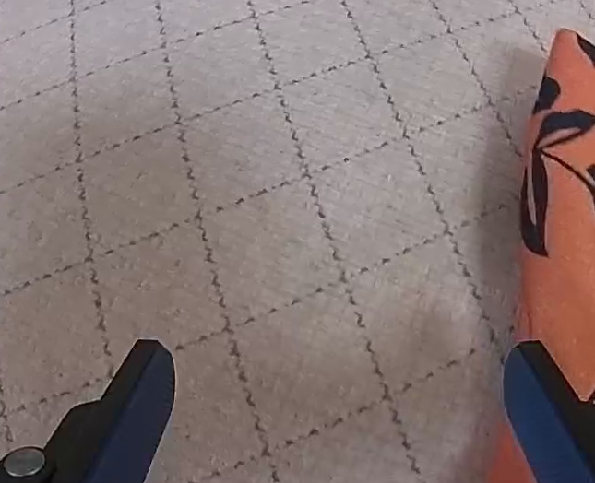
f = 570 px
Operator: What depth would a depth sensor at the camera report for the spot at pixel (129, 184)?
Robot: 162 mm.
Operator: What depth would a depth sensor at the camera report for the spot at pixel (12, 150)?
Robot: 166 mm.
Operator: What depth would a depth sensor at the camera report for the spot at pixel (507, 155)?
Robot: 169 mm.
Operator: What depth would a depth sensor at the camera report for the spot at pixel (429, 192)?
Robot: 163 mm.
